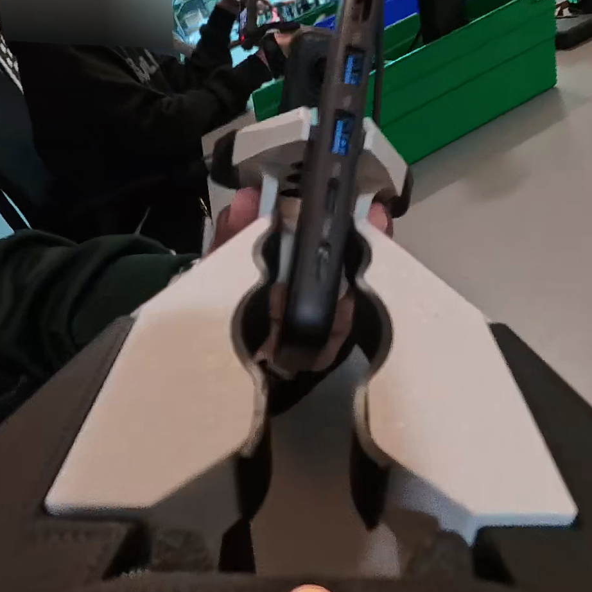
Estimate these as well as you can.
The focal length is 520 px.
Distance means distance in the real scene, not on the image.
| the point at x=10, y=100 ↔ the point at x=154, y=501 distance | 148.9 cm |
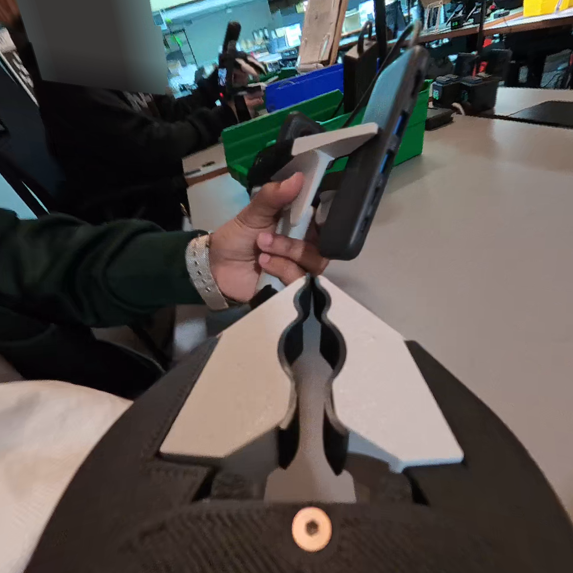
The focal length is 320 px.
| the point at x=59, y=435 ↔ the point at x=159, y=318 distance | 22.2 cm |
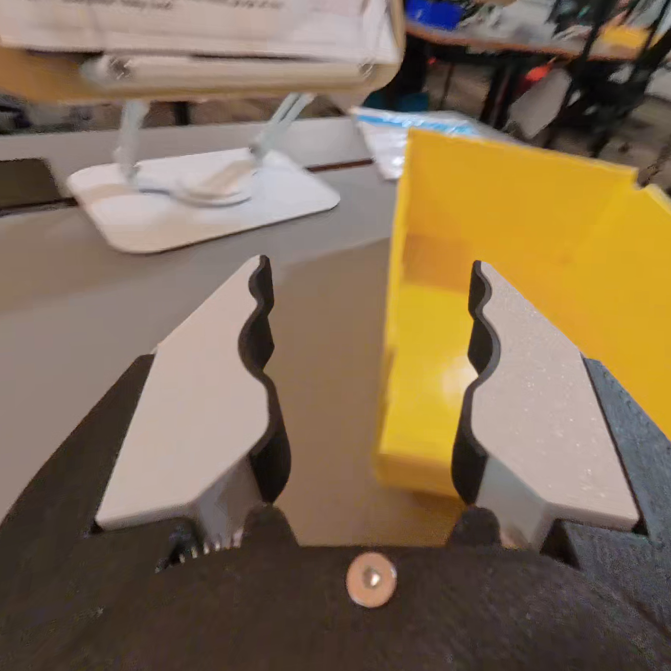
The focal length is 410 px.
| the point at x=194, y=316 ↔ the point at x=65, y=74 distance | 22.4 cm |
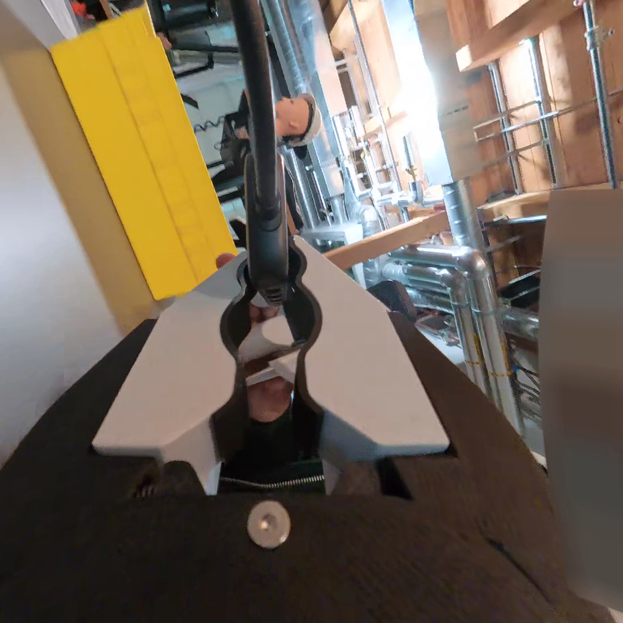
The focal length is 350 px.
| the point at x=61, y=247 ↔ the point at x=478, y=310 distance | 297.2 cm |
